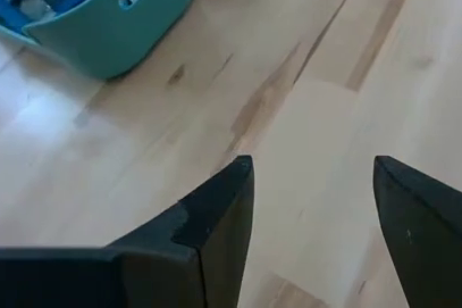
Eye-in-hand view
The horizontal offset in the image from the tool tip to the green bin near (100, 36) is 13 centimetres left.
For the fingertips to be even with the green bin, the arm must advance 14 centimetres.
To point straight at the green bin, the robot's hand shifts in its camera picture up.
